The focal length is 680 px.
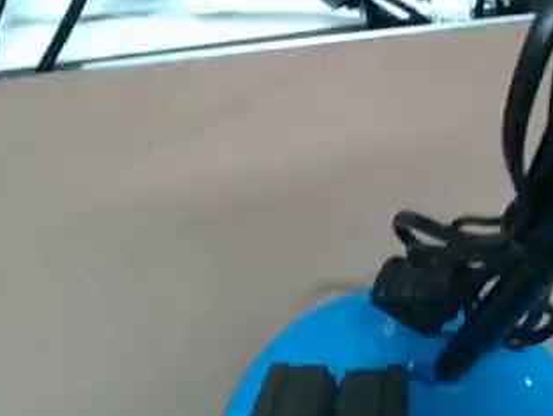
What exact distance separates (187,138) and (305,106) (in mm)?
54

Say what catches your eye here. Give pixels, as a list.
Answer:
- cord (427, 233)

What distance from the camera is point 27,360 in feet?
0.813

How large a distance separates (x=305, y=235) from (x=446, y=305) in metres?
0.088

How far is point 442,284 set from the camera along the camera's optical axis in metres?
0.195

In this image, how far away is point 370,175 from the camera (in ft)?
0.959

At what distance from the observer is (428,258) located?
0.201 m

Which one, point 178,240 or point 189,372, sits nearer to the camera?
point 189,372

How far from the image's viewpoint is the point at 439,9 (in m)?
0.354

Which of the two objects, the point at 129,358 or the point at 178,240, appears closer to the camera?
the point at 129,358

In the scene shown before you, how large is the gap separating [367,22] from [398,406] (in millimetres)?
259

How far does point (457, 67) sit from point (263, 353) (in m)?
0.173

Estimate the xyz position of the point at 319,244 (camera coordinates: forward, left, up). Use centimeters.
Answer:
(27.5, -1.8, -1.4)

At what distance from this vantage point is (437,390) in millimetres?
239

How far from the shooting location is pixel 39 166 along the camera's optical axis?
0.284 meters

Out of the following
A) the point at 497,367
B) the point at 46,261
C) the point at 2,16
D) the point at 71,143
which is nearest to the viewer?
the point at 497,367

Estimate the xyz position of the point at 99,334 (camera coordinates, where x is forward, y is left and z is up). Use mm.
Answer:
(253, 61, -44)

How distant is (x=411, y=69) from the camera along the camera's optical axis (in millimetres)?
322
